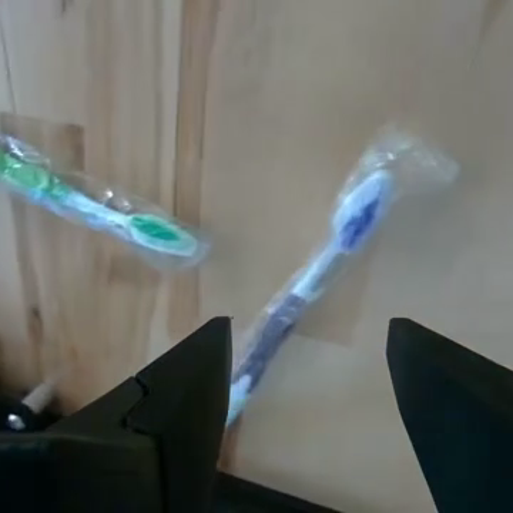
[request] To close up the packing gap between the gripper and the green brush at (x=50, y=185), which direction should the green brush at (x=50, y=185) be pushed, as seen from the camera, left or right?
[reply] Right.
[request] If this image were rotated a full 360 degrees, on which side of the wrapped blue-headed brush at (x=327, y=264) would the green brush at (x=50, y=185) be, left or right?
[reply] Left.
